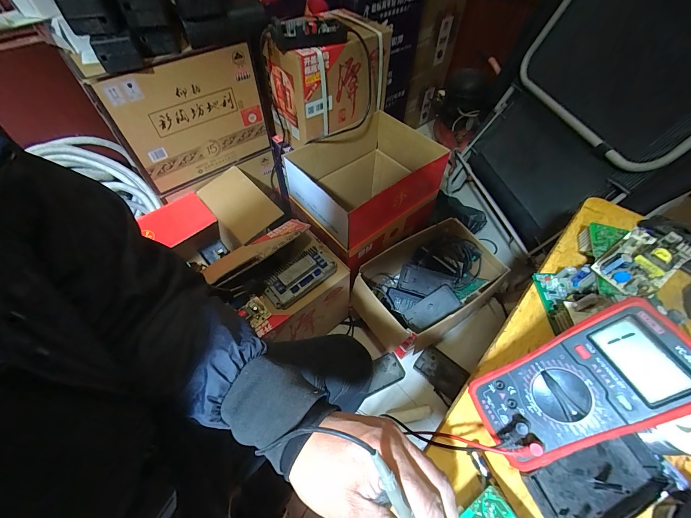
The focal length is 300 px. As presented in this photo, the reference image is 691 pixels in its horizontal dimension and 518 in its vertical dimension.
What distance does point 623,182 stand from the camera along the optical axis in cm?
65.4

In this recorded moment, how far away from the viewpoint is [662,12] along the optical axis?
25.17 inches

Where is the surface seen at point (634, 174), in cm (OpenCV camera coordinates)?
(60.6, -17.7, 62.8)

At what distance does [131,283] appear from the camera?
26.6 cm

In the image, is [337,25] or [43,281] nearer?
[43,281]

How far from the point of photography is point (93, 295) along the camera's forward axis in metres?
0.240

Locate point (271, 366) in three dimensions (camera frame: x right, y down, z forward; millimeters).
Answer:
(-69, 101, 281)

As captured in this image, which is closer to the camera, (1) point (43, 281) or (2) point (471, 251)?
(1) point (43, 281)

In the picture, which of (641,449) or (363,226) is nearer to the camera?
(641,449)

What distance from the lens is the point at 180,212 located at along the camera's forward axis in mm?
857

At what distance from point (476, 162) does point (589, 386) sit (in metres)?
0.903

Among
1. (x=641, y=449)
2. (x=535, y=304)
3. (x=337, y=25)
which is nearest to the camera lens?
(x=641, y=449)

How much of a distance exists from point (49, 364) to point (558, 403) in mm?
417

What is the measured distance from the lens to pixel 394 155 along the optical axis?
3.206ft

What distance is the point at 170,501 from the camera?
1.017 feet

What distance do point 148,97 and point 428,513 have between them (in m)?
0.869

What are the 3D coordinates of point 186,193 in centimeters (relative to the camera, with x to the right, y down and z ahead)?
(-45.9, -19.0, 86.7)

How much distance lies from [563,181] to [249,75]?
0.863 m

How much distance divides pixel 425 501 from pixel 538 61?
1138 millimetres

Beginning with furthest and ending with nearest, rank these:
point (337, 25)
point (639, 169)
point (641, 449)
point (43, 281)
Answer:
point (337, 25)
point (639, 169)
point (641, 449)
point (43, 281)

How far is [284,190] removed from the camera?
108.3 cm

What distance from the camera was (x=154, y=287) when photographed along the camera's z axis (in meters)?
0.280

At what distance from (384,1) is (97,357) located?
1.037 metres
